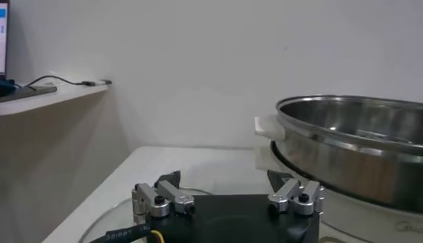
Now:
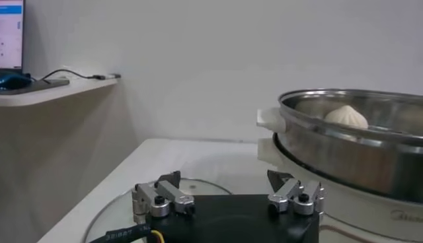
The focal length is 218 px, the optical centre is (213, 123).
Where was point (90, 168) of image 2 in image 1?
[79, 177]
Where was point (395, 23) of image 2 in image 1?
[384, 30]
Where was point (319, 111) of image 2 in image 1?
[317, 118]
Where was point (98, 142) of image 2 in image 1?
[88, 150]
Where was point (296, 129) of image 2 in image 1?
[295, 137]
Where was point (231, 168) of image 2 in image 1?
[226, 175]
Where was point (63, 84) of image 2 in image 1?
[50, 91]
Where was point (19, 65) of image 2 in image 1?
[2, 70]
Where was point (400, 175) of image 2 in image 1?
[402, 184]
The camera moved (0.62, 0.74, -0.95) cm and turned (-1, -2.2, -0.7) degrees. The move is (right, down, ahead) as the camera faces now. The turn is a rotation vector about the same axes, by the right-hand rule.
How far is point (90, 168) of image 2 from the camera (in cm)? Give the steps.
Match in image 1: (79, 177)
Lens distortion: small
Without the rotation = (79, 177) rotated by (1, 2.2, 0.7) degrees = (90, 170)
Disparity in y = 170 - 168 = 2 px, too small to triangulate
Estimated depth ≈ 86.1 cm
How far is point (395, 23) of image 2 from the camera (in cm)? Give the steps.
Match in image 1: (384, 30)
Lens distortion: small
Without the rotation = (384, 30) rotated by (1, 2.2, 0.7) degrees = (401, 25)
Disparity in x = 401 - 395 = 6 px, too small to triangulate
Estimated depth ≈ 57.3 cm
